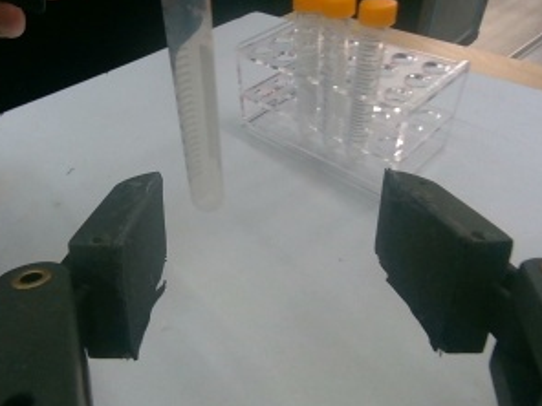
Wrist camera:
How far is the spot at (445,72) from where the picture was taken? A rough figure will do.
about 271 millimetres

How much distance lies between the spot at (365,163) and the spot at (363,101), point to point? A rough figure will do.
about 48 millimetres

What distance is there between the spot at (445,72) and the spot at (480,405)? A rough figure will do.
about 199 millimetres

